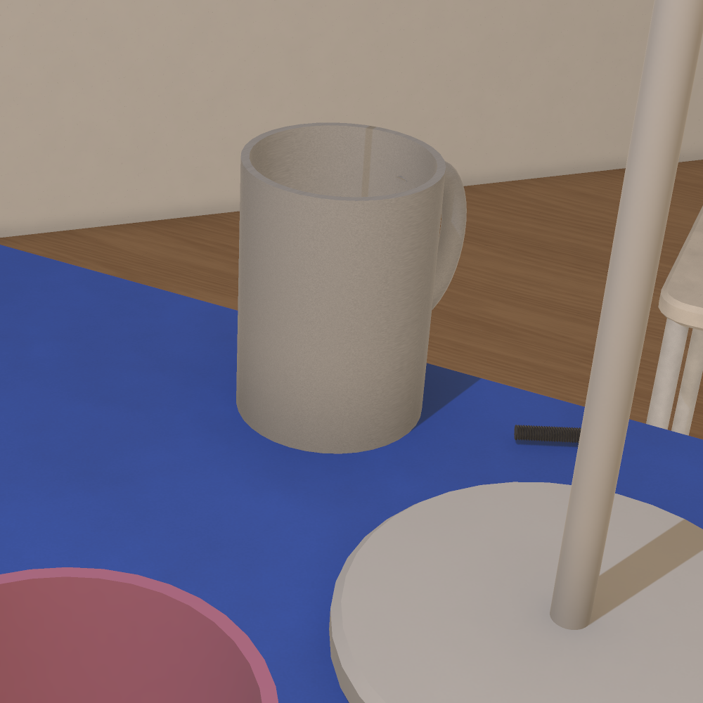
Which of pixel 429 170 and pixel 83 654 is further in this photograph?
pixel 429 170

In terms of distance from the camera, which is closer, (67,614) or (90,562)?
(67,614)

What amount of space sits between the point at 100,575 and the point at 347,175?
10.65 inches

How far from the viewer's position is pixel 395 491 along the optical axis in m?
0.477

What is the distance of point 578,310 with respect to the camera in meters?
2.596

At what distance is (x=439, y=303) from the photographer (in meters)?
2.587

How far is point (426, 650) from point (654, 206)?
0.143m

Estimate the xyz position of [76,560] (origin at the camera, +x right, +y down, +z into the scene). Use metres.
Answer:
(-0.088, 0.067, 0.434)

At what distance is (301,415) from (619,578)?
0.431 ft

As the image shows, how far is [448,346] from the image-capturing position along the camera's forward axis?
2.445m

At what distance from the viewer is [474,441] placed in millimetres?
508

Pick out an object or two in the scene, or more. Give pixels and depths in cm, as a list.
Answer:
- mug (341,281): 46.0 cm

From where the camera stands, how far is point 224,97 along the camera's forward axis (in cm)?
276.1

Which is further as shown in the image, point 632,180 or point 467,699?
point 467,699

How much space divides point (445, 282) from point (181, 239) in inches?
89.02

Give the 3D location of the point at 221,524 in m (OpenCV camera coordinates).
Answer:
(-0.044, 0.058, 0.455)

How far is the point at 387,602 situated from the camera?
1.324 feet

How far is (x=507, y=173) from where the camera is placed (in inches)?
122.97
